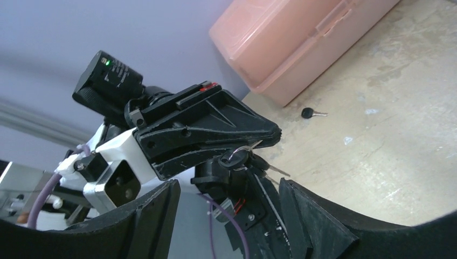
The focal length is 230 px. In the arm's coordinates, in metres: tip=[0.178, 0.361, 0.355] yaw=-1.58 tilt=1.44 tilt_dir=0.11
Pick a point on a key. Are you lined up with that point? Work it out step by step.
Key: pixel (308, 113)
Where the gripper would land if it went straight down: (376, 238)
Error right in the image ≈ -0.059 m
Error up in the image ≈ 0.273 m
Image right, in the arm's axes = (cos(yaw), sin(yaw)) = (cos(-1.58), sin(-1.58)) = (-0.009, -1.000)
Image up, in the arm's axes = (-sin(yaw), cos(yaw)) = (1.000, -0.009)
Move = error right · image right + error up · image up = -0.059 · (-0.009, -1.000) + 0.273 · (1.000, -0.009) = (0.274, 0.057) m
Goal = tip + move = (0.178, 0.361) + (0.274, 0.057) = (0.452, 0.418) m
Distance to move = √(0.274² + 0.057²) = 0.280 m
Lined up (within 0.02 m)? 0.280 ≥ 0.02, so no
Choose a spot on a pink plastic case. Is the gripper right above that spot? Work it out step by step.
Pink plastic case: pixel (281, 39)
Where the gripper would land if it went straight down: (376, 238)
Error right in the image ≈ -0.021 m
Error up in the image ≈ 0.346 m
Image right, in the arm's axes = (cos(yaw), sin(yaw)) = (cos(-1.58), sin(-1.58)) = (-0.009, -1.000)
Image up, in the arm's axes = (-sin(yaw), cos(yaw)) = (1.000, -0.009)
Move = error right · image right + error up · image up = -0.021 · (-0.009, -1.000) + 0.346 · (1.000, -0.009) = (0.346, 0.018) m
Goal = tip + move = (0.178, 0.361) + (0.346, 0.018) = (0.524, 0.379) m
Distance to move = √(0.346² + 0.018²) = 0.346 m
Lined up (within 0.02 m)? 0.346 ≥ 0.02, so no
